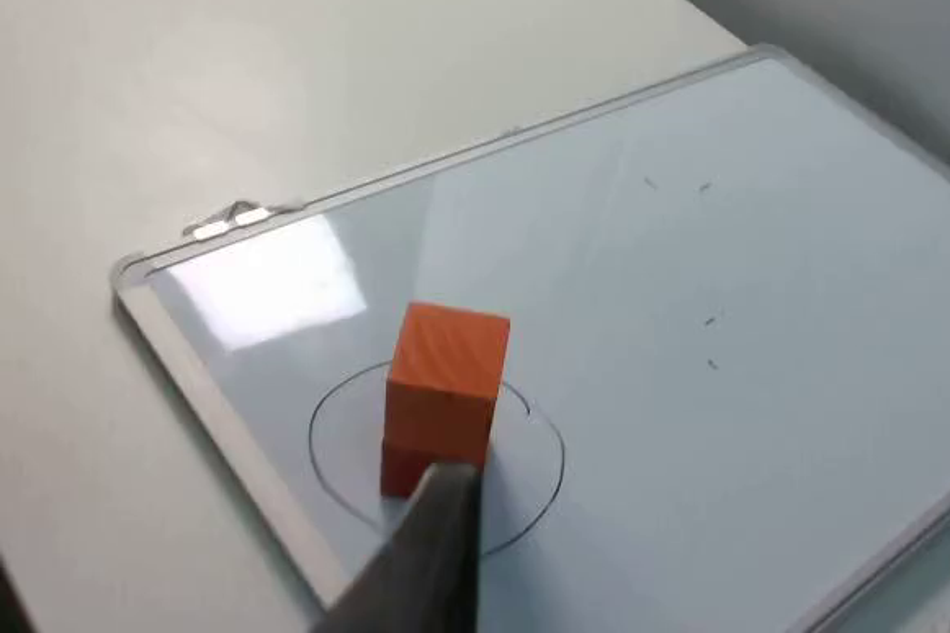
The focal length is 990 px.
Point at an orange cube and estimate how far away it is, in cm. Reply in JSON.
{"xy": [445, 378], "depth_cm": 43.8}
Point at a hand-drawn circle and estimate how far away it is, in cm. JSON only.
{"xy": [528, 452], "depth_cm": 53.8}
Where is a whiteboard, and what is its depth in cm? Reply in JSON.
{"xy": [775, 362], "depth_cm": 61.7}
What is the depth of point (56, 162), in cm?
64.1
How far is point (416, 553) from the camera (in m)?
0.092
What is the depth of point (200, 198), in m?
0.641
